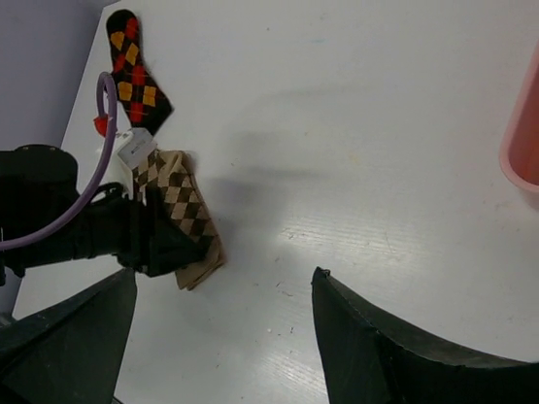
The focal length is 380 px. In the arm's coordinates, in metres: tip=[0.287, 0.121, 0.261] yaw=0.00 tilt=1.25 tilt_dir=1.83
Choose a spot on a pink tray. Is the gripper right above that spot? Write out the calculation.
Pink tray: pixel (521, 143)
Spot straight below the gripper: (405, 315)
Offset right in the picture ~ 0.106 m
Offset up in the picture ~ 0.111 m
Picture right, in the arm's axes = (cos(yaw), sin(yaw)) = (cos(0.00), sin(0.00)) = (1.000, 0.000)
Picture up, in the arm's axes = (-sin(yaw), cos(yaw)) = (0.000, 1.000)
Move = offset right * picture right + offset up * picture up = 0.106 * (1.000, 0.000) + 0.111 * (0.000, 1.000) = (0.106, 0.111) m
Goal = tip + move = (0.287, 0.121) + (0.106, 0.111) = (0.393, 0.232) m
Distance to move = sqrt(0.106**2 + 0.111**2) = 0.153 m
Lined up (within 0.02 m)? 0.153 >= 0.02, so no
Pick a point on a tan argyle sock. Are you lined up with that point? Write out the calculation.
Tan argyle sock: pixel (164, 170)
Spot straight below the gripper: (405, 315)
Offset right in the picture ~ -0.310 m
Offset up in the picture ~ 0.221 m
Picture right, in the arm's axes = (cos(yaw), sin(yaw)) = (cos(0.00), sin(0.00)) = (1.000, 0.000)
Picture up, in the arm's axes = (-sin(yaw), cos(yaw)) = (0.000, 1.000)
Move = offset right * picture right + offset up * picture up = -0.310 * (1.000, 0.000) + 0.221 * (0.000, 1.000) = (-0.310, 0.221) m
Goal = tip + move = (0.287, 0.121) + (-0.310, 0.221) = (-0.023, 0.342) m
Distance to move = sqrt((-0.310)**2 + 0.221**2) = 0.381 m
Lined up (within 0.02 m)? 0.381 >= 0.02, so no
